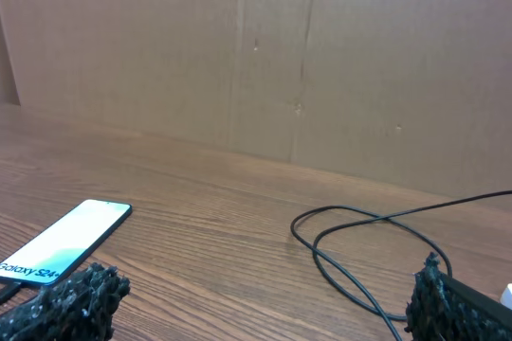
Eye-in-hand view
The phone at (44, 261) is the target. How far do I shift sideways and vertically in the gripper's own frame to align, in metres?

left by 0.247 m; down by 0.161 m

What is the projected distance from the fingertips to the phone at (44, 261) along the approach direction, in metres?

0.188 m

